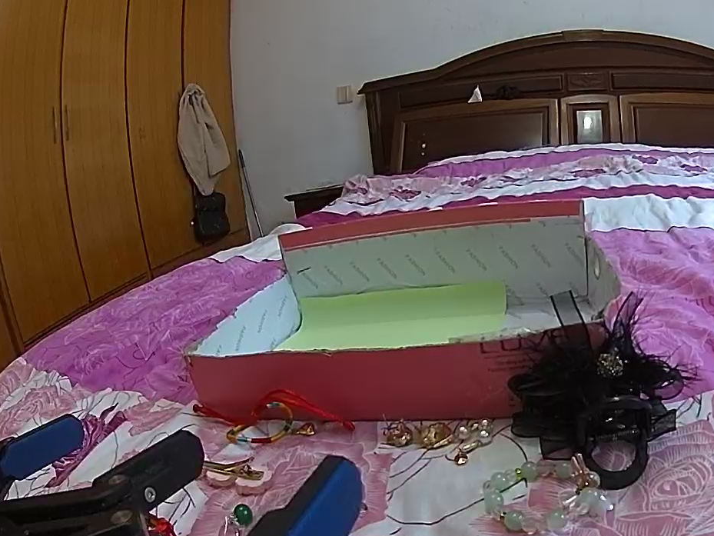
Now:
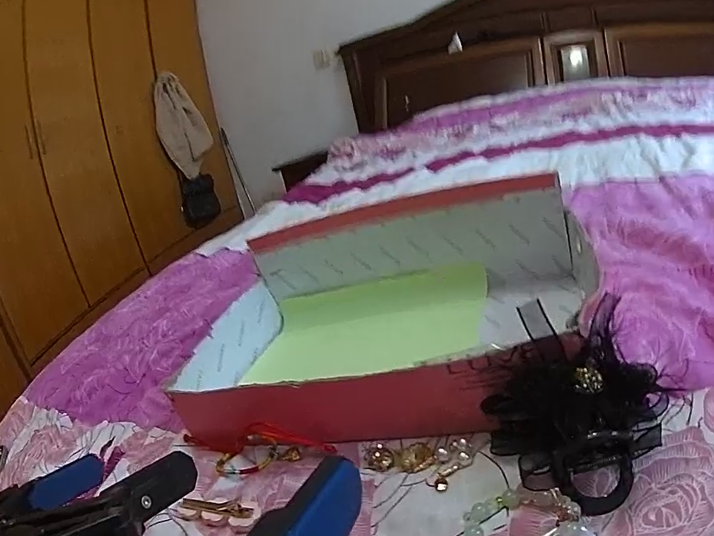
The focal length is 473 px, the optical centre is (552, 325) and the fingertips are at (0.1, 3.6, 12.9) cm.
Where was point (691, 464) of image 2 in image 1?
[701, 448]
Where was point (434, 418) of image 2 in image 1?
[457, 402]
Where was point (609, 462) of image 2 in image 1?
[626, 438]
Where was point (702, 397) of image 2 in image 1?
[710, 396]
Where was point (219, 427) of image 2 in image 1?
[236, 395]
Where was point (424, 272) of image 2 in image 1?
[446, 285]
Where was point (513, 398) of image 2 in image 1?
[539, 380]
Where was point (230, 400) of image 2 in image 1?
[254, 365]
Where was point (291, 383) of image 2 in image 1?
[323, 351]
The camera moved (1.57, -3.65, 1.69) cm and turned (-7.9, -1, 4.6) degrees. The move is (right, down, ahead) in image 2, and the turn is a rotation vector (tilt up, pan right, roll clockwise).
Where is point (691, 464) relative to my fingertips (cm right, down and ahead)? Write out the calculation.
Same point in image 1: (701, 448)
Lens distortion: small
With the camera's turn undone = (701, 448) rotated by (7.9, 1, -4.6) degrees = (713, 369)
Shift in y = 369 − 464 = -95 px
Pixels from centre = 369 − 325 = 44 px
Depth = (focal length × move down − pixels from centre × move ahead) / shift = (473 × (-3.65) − 44 × 1.69) / (-95) = (-1726.45 − 74.36) / (-95) = -1800.81 / (-95) = 19.0 cm
Right of the camera ≈ 5.9 cm
Down from the camera ≈ 5.9 cm
From the fingertips = (right, down, depth) − fingertips = (5.9, 5.9, 19.0) − (0.1, 3.6, 12.9) = (5.8, 2.3, 6.1) cm
Is that point where the fingertips would close? no
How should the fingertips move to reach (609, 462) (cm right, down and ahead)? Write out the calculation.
Same point in image 1: (626, 438)
Lens distortion: small
With the camera's turn undone = (626, 438) rotated by (7.9, 1, -4.6) degrees = (639, 365)
Shift in y = 365 − 462 = -97 px
Pixels from centre = 365 − 325 = 40 px
Depth = (focal length × move down − pixels from centre × move ahead) / shift = (473 × (-3.65) − 40 × 1.69) / (-97) = (-1726.45 − 67.6) / (-97) = -1794.05 / (-97) = 18.5 cm
Right of the camera ≈ 2.3 cm
Down from the camera ≈ 5.6 cm
From the fingertips = (right, down, depth) − fingertips = (2.3, 5.6, 18.5) − (0.1, 3.6, 12.9) = (2.2, 2.0, 5.6) cm
Is that point where the fingertips would close? no
